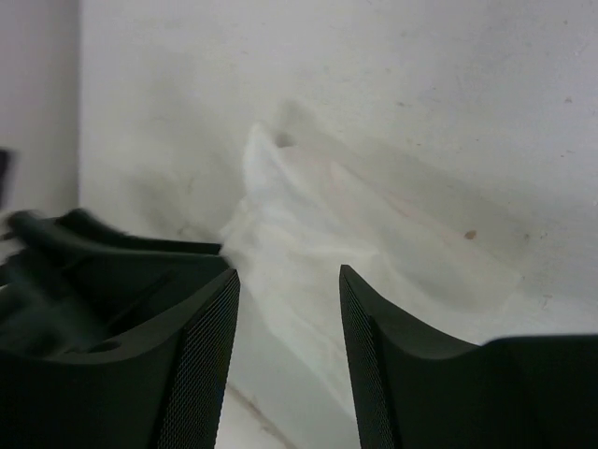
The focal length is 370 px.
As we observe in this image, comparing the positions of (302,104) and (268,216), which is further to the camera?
(268,216)

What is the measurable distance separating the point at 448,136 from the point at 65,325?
22.7 centimetres

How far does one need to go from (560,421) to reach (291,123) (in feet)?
0.790

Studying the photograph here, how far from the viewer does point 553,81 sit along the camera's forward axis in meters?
0.153

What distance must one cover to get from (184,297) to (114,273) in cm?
4.2

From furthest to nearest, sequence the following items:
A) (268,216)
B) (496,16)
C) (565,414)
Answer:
(268,216) > (496,16) > (565,414)

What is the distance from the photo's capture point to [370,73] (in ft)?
0.686

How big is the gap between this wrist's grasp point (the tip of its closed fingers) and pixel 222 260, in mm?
96

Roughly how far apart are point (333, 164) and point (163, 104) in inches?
8.57

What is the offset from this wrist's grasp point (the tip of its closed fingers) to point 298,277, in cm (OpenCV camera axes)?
(0.3, 1.6, 11.5)

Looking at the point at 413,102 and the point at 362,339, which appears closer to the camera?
the point at 362,339

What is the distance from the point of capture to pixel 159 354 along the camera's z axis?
0.225 ft

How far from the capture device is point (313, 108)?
9.40 inches

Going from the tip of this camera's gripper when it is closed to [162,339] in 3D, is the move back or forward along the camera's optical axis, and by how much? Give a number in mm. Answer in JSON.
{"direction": "back", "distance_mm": 70}

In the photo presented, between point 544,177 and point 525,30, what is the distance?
0.064 meters

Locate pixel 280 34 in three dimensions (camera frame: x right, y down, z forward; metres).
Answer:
(-0.014, -0.133, 0.250)

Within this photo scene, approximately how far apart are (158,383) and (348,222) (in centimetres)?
17.6

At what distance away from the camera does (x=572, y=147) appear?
152 mm

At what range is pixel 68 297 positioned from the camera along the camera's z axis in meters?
0.200

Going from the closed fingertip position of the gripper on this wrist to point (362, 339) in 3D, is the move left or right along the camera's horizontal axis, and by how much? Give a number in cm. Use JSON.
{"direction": "right", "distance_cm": 2.1}

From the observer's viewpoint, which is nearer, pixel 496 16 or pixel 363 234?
pixel 496 16

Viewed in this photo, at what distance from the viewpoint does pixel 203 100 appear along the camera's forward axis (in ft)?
1.040

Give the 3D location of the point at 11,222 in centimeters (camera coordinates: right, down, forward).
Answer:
(-15.2, -0.3, 19.1)

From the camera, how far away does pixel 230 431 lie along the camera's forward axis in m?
0.335

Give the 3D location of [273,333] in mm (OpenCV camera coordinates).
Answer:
(-22, 83, 289)

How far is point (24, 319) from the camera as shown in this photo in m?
0.210

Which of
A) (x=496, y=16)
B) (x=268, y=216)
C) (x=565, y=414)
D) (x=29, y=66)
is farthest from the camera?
(x=29, y=66)
